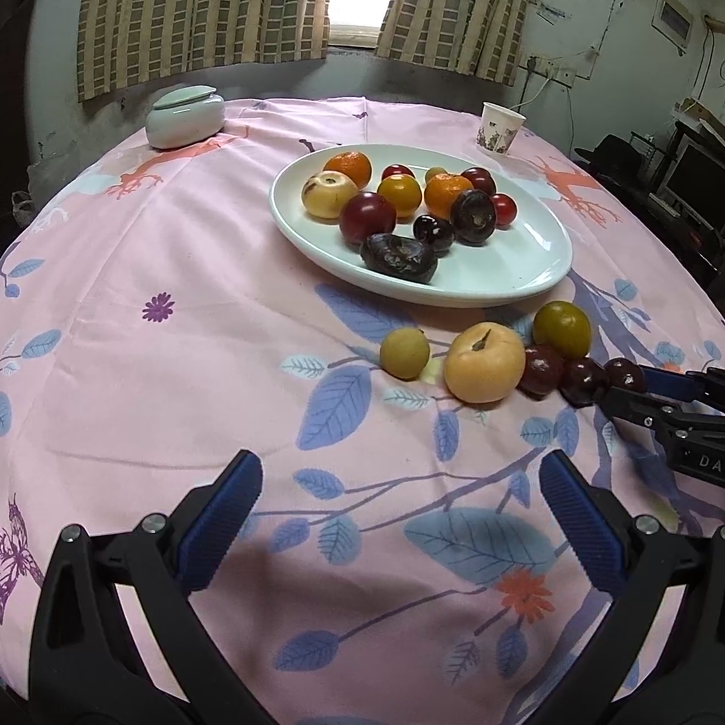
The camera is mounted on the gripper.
Moving the orange-coloured fruit at (354, 164) toward the paper cup: is that a move to the left or to the right in this view?
A) left B) right
B
With the gripper camera fixed, should the white plate at (527, 257) be shifted right or left to centre it horizontally?
A) left B) right
A
If the white plate at (527, 257) were picked up and set down at the small yellow fruit at (404, 348), which way would it have moved across the image: left or right?
A) left B) right
A
Going by the picture alone, is the small yellow fruit at (404, 348) up or down from the orange-coloured fruit at (354, 164)? Pick one.
A) down B) up
A
which way does the paper cup move in the image to get to the white plate at (527, 257), up or down?
A) up B) down
B
For the white plate at (527, 257) to reach the small yellow fruit at (404, 348), which depth direction relative to the camera is needed: farther or closer?
A) closer B) farther
A
